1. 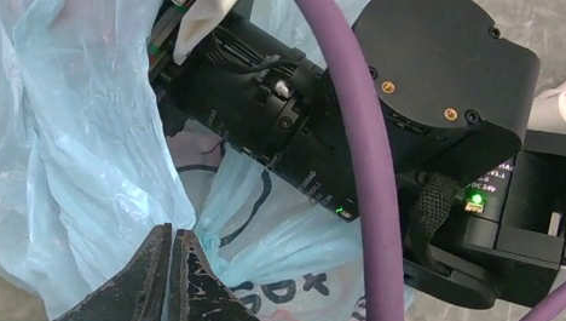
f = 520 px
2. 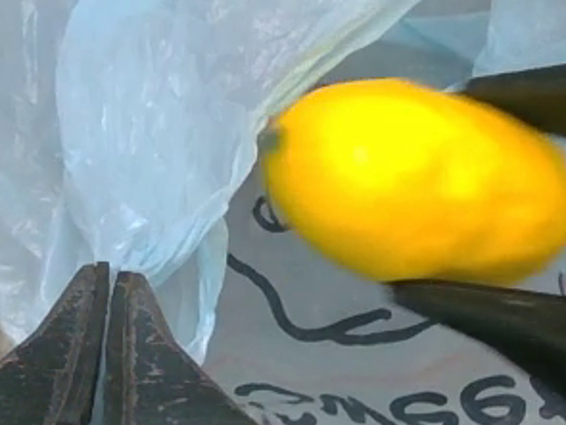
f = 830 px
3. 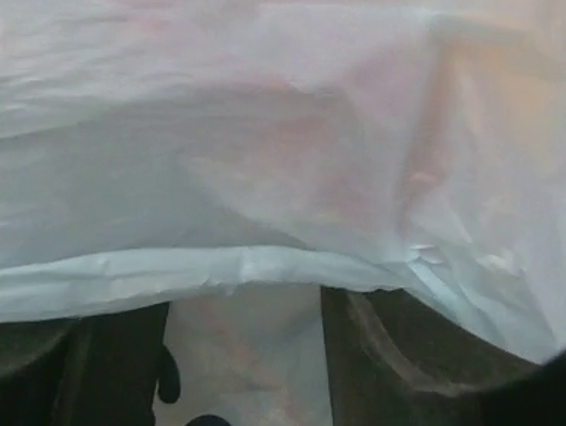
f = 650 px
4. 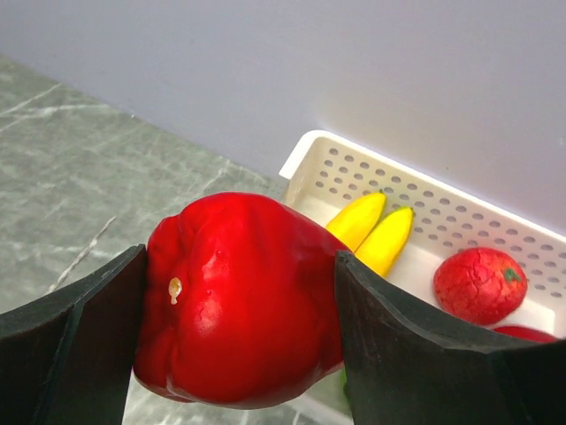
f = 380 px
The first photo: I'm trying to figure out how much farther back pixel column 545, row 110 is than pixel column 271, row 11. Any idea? roughly 28.4 cm
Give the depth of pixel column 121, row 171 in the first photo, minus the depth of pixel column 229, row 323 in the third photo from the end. -14.3 cm
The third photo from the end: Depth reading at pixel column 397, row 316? roughly 36.2 cm
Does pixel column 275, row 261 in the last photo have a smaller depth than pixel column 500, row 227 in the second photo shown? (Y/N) Y
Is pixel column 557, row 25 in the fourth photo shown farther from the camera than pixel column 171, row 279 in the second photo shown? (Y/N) Y
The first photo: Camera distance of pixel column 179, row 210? roughly 19.3 cm
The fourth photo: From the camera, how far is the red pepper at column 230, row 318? roughly 10.2 cm
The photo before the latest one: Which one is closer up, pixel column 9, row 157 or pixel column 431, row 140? pixel column 9, row 157
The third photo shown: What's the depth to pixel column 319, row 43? roughly 18.6 cm
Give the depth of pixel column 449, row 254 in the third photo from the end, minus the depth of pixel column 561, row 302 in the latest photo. -14.6 cm
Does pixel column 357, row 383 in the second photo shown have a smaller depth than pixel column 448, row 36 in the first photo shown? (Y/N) N
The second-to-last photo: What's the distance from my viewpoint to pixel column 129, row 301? roughly 11.0 cm
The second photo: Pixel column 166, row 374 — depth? roughly 9.4 cm
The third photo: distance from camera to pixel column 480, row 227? roughly 20.3 cm
